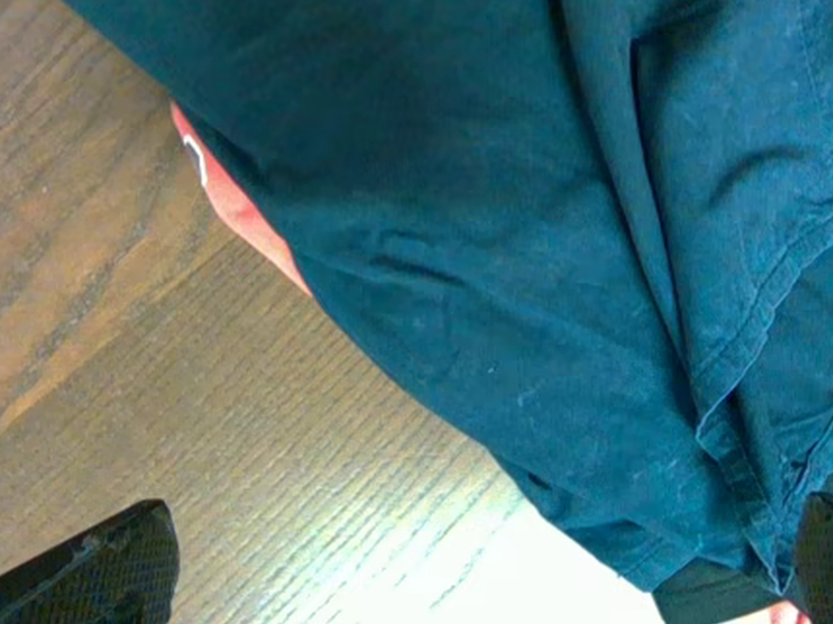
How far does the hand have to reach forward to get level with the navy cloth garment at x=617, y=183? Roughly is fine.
14 cm
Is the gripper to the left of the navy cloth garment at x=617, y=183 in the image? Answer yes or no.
Yes
